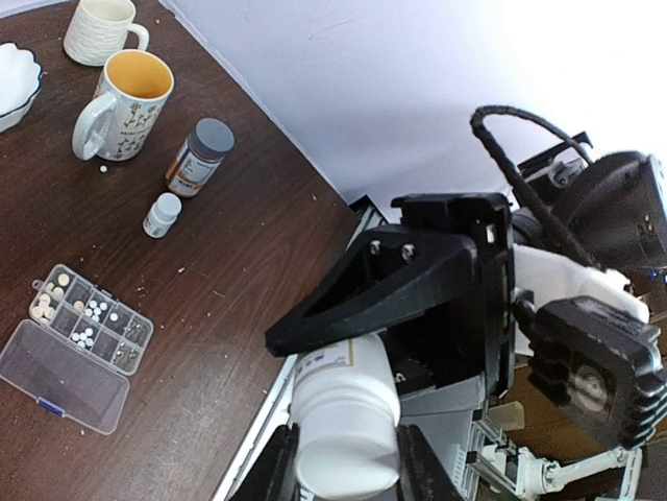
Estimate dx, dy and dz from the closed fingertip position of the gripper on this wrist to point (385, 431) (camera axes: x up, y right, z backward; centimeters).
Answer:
(1.0, 1.0, 1.1)

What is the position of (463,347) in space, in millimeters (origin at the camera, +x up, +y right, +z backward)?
(-37, 52, -144)

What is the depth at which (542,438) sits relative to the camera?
2125mm

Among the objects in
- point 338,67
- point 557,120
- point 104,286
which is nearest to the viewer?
point 104,286

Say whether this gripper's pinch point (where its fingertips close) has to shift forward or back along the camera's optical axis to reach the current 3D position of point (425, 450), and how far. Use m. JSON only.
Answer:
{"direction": "back", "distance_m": 0.017}

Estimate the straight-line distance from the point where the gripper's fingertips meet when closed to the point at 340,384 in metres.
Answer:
0.018

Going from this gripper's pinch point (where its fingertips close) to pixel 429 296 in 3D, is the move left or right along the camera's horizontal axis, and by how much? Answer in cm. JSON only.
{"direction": "right", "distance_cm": 3.0}

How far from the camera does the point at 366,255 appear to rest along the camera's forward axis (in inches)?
6.18

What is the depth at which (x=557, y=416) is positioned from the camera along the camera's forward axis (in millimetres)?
2154

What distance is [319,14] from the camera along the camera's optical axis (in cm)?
54.5

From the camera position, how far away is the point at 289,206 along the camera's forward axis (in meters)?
0.585

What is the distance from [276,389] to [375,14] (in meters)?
0.630

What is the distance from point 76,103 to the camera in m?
0.351

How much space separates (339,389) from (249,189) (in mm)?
488

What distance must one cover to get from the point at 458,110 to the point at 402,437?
62.6 cm

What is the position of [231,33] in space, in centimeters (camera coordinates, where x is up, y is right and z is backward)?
(47.7, -23.4, -60.8)

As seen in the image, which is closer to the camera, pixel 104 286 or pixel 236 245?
pixel 104 286

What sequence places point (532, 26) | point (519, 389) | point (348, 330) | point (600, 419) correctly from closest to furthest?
point (600, 419), point (348, 330), point (532, 26), point (519, 389)

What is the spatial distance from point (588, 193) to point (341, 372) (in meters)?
0.156

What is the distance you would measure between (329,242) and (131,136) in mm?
377

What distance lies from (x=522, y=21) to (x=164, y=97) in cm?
56.2

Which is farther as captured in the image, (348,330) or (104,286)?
(104,286)

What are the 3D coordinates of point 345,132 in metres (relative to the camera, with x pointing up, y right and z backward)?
(0.260, 0.005, -0.678)

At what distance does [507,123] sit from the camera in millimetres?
566

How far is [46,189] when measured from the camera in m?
0.298

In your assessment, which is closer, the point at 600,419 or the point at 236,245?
the point at 600,419

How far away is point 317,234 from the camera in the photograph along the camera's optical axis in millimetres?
608
